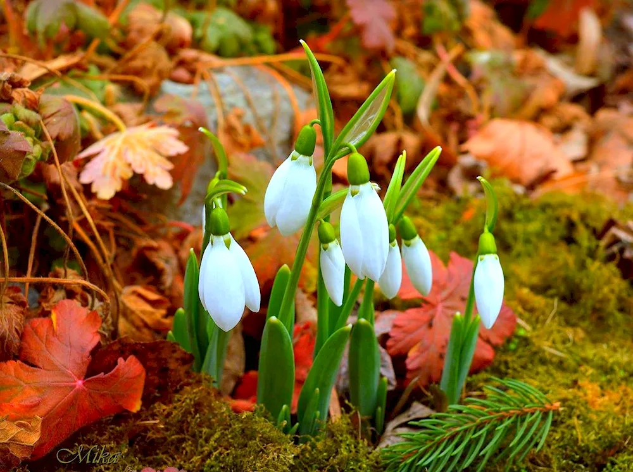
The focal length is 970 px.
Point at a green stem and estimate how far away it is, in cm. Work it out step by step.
Position in the image: (304, 244)
Opposite edges: (282, 321), (330, 159)
Apparent size = √((330 − 282)² + (321 − 159)²) = 169 px
Real size ≈ 5.1 cm
Distance from the camera = focal length × real size / apparent size = 970 × 5.1 / 169 = 29.3 cm
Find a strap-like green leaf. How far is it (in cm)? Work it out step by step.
Position in the image: (194, 312)
Opposite edges: (190, 250), (199, 370)
Apparent size = √((199 − 190)² + (370 − 250)²) = 120 px
Real size ≈ 4.1 cm
Distance from the camera = focal length × real size / apparent size = 970 × 4.1 / 120 = 33.1 cm
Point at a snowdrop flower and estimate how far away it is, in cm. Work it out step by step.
Position in the image: (363, 223)
Opposite edges: (356, 153), (369, 278)
Apparent size = √((369 − 356)² + (278 − 153)²) = 126 px
Real size ≈ 3.5 cm
Distance from the camera = focal length × real size / apparent size = 970 × 3.5 / 126 = 26.9 cm
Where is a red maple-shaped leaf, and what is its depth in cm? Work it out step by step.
Position in the image: (437, 323)
Opposite edges: (407, 379), (471, 261)
Apparent size = √((471 − 407)² + (379 − 261)²) = 134 px
Real size ≈ 5.1 cm
Distance from the camera = focal length × real size / apparent size = 970 × 5.1 / 134 = 36.9 cm
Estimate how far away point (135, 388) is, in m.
0.311
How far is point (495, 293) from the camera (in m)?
0.302
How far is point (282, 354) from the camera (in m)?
0.312
